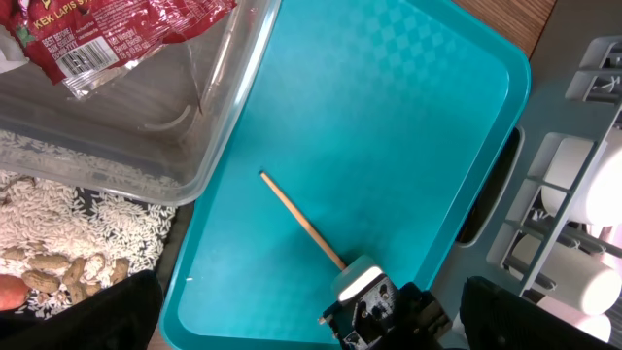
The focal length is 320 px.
Could you tell me how far apart point (237, 84) and point (187, 239) really are?
Answer: about 0.168 metres
depth check: point (215, 100) beyond point (237, 84)? (Y/N)
Answer: Y
What distance separates point (280, 189) from point (417, 80)?
Answer: about 0.176 metres
Find which of point (297, 300) and point (280, 189) lies farther from the camera.
Answer: point (297, 300)
Which of point (444, 71) and point (187, 239) is the camera farther from?
Answer: point (444, 71)
Please determine how far apart point (297, 300) and point (215, 100) are.
Answer: about 0.235 metres
